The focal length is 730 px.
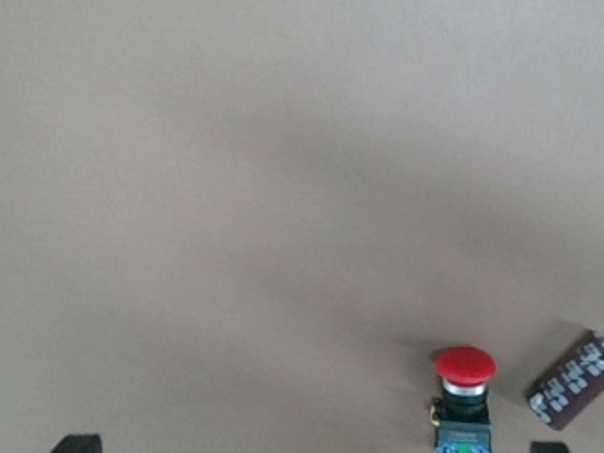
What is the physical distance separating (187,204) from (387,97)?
0.499 ft

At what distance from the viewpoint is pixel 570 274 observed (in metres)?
0.452

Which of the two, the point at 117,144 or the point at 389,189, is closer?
the point at 389,189

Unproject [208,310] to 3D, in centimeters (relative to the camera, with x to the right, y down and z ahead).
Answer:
(-6.3, 5.7, 51.2)

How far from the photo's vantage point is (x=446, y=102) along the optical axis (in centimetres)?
44.3

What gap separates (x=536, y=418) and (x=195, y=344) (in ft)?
0.780

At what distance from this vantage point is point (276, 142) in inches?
18.62

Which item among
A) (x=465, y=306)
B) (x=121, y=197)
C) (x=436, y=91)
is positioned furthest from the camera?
(x=121, y=197)

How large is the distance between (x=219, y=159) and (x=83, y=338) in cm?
16.8

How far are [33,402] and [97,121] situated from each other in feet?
0.714

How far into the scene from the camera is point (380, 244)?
47.5 cm

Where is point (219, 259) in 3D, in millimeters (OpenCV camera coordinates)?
(-54, 22, 501)

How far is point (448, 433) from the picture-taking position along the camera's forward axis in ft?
1.513

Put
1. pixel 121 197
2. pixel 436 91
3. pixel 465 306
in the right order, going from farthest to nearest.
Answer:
pixel 121 197
pixel 465 306
pixel 436 91

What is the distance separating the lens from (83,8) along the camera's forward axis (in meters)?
0.480

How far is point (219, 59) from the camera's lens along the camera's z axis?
0.468 meters

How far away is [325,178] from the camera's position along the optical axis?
472 millimetres

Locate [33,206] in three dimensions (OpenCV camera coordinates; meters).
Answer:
(-0.184, -0.014, 0.522)

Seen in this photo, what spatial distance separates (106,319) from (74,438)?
0.373 meters

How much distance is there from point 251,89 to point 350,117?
6.6cm

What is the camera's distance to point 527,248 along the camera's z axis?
0.454 m
